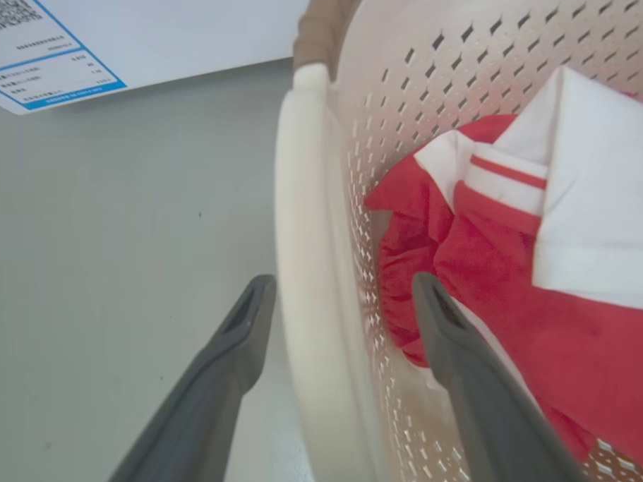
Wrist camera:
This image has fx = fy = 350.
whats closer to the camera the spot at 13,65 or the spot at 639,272 the spot at 639,272
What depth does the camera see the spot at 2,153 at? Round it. 26 cm
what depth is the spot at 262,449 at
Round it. 22 cm
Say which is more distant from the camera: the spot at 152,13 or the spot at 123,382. the spot at 123,382
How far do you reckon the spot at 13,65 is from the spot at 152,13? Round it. 9 cm
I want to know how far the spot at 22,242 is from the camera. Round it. 25 cm
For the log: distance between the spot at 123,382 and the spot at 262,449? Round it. 10 cm
